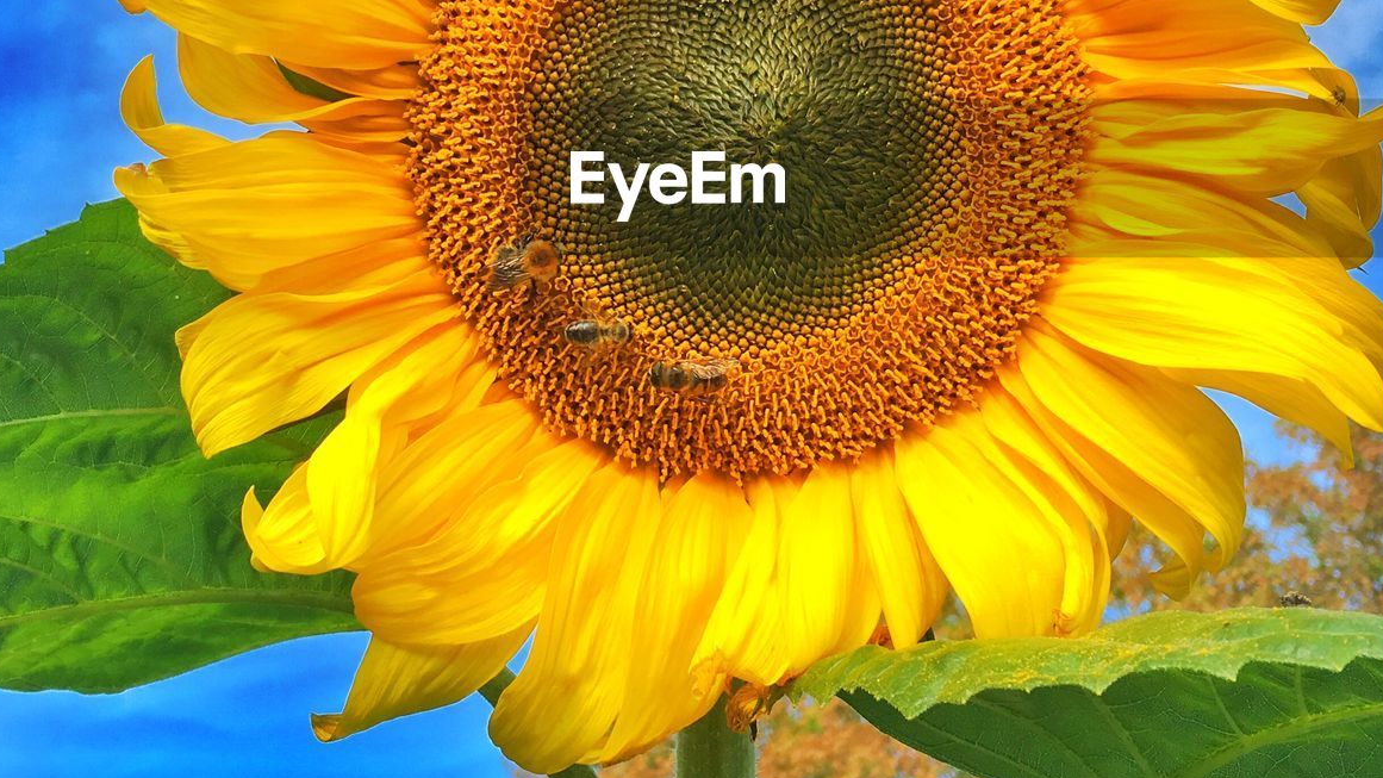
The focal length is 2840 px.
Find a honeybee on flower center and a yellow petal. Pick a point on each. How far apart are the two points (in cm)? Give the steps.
Honeybee on flower center: at (695, 375), depth: about 48.1 cm
Yellow petal: at (1250, 136), depth: about 48.6 cm
Offset in the image plane: about 10.3 cm
Depth offset = 48.6 - 48.1 = 0.5 cm
Total distance = sqrt(offset in the image plane^2 + depth offset^2) = sqrt(10.3^2 + 0.5^2) = 10.3 cm
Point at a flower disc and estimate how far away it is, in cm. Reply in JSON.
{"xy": [754, 69], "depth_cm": 48.2}
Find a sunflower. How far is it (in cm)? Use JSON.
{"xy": [785, 16], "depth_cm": 48.9}
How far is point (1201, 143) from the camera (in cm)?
48.9
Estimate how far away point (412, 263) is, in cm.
48.9
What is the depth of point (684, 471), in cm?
48.4
